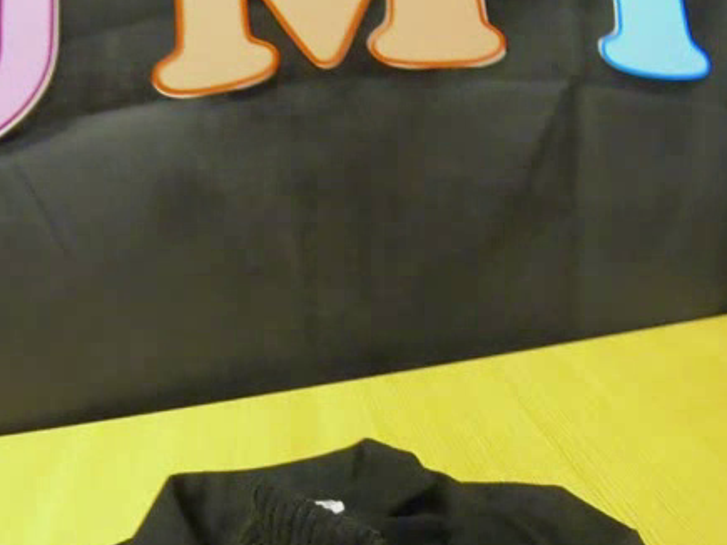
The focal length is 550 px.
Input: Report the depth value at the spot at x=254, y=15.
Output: 42.0 centimeters.
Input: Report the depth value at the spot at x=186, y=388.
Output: 50.1 centimeters.
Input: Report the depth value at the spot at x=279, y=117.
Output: 45.4 centimeters.
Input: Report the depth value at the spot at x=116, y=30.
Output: 40.2 centimeters.
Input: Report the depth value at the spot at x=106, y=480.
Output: 36.9 centimeters.
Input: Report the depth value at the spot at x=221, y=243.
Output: 47.3 centimeters.
